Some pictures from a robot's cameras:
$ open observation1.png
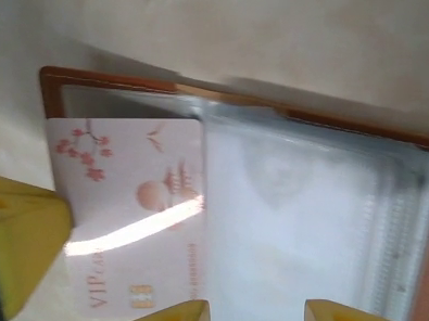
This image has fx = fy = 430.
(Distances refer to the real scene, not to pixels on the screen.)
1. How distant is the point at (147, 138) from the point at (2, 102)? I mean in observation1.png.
11.3 cm.
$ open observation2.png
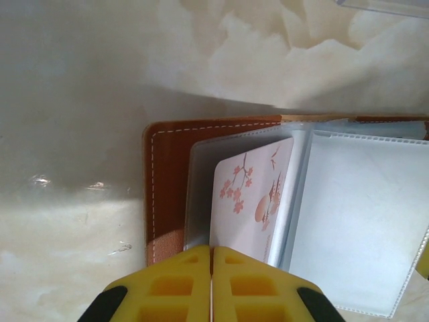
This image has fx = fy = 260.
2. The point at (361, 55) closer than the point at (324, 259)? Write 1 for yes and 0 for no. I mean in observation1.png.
1
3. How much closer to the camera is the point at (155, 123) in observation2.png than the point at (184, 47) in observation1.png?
4.7 cm.
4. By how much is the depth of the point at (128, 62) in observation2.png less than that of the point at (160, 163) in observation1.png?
6.0 cm.
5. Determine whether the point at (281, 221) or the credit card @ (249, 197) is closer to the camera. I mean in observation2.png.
The credit card @ (249, 197).
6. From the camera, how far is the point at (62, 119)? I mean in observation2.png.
8.8 cm.
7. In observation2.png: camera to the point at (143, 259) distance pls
12.4 cm.
